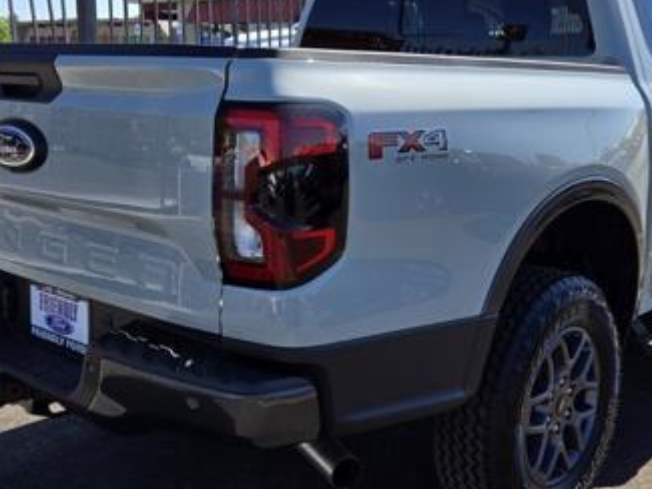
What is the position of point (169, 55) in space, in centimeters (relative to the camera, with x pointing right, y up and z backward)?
(-39, 48, -233)

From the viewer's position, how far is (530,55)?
3680 mm

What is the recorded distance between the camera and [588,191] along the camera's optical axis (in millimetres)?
2964

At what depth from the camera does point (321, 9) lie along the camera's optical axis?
4.39 meters

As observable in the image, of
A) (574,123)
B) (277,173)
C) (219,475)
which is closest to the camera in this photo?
(277,173)

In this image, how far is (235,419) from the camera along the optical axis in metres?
2.15

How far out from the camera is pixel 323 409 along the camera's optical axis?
2.25 meters

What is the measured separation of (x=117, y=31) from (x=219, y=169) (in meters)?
6.80

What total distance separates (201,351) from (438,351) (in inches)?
24.6

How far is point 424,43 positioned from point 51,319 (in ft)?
6.71

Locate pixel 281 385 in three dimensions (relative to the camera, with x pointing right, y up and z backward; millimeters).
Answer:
(-101, -328, -2163)

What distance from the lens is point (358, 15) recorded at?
4219 mm

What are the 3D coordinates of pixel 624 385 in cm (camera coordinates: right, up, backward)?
(146, -69, -448)

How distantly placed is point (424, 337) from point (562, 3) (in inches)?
72.1

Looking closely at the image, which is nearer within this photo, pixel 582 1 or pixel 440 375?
pixel 440 375

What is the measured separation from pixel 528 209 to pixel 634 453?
1532 mm

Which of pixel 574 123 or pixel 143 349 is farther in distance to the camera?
pixel 574 123

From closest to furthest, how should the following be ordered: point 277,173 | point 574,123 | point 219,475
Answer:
point 277,173
point 574,123
point 219,475

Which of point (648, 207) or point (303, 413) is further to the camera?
point (648, 207)

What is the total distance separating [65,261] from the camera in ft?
8.69

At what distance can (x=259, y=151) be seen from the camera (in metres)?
2.14

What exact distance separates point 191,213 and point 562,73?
4.64 feet

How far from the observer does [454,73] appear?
256 centimetres
